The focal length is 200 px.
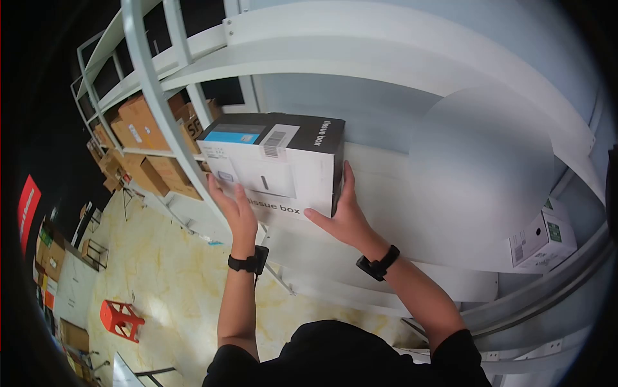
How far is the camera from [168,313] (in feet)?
3.82

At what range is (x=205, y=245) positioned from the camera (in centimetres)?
175.7

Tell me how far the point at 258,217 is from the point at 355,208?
254 mm

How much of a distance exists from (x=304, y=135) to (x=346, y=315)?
1.31m

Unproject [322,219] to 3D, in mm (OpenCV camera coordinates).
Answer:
(5, 43, 368)

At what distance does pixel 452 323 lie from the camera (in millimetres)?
257

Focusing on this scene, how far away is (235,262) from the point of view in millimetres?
372

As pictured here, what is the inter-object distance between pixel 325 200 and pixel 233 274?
248mm

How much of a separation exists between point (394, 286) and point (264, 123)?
1.315ft

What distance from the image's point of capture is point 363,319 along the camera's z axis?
1209mm

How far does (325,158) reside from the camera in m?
0.30

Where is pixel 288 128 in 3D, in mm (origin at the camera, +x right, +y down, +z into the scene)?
(-55, -119, 334)

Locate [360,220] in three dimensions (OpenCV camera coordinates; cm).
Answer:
(7.5, 4.5, 36.5)

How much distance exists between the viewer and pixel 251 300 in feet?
1.23

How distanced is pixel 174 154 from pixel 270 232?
58.6 cm

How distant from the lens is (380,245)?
35.2 cm

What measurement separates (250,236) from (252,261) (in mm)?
60

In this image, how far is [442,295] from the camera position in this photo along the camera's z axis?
30.2 centimetres
